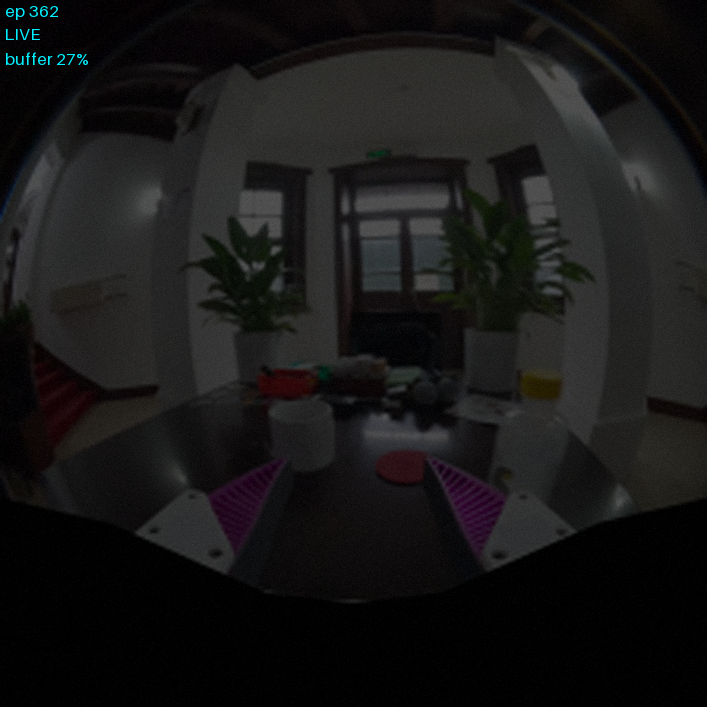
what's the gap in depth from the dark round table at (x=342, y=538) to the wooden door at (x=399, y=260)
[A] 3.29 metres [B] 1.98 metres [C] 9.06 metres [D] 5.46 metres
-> A
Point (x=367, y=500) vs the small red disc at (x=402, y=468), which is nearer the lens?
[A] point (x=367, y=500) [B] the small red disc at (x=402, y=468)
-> A
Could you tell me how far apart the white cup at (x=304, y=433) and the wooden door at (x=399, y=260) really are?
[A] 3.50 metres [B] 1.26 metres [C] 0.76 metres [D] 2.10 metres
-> A
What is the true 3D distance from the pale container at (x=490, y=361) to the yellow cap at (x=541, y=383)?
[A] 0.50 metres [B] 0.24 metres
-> A
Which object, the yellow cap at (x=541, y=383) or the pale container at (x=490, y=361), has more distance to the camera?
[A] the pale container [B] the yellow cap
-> A
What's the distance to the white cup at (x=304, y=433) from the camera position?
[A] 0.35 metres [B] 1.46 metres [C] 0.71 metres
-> A
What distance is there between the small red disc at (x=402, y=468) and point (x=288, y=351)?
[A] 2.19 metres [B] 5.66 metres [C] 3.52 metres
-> C
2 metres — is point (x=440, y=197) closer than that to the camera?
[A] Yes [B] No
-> B
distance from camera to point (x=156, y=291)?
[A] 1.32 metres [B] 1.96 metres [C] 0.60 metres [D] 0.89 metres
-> A
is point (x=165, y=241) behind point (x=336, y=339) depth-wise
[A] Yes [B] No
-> B
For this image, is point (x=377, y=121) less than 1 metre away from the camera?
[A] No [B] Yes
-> A
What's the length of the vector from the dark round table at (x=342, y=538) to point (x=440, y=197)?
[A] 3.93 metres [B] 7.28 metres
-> A
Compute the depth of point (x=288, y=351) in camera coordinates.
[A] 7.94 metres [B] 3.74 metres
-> B
